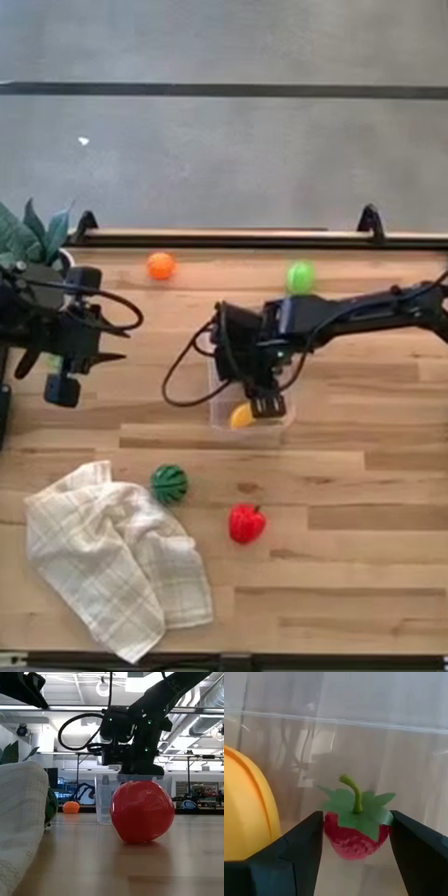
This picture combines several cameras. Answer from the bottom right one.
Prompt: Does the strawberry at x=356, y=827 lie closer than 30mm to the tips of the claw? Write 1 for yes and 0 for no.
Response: 1

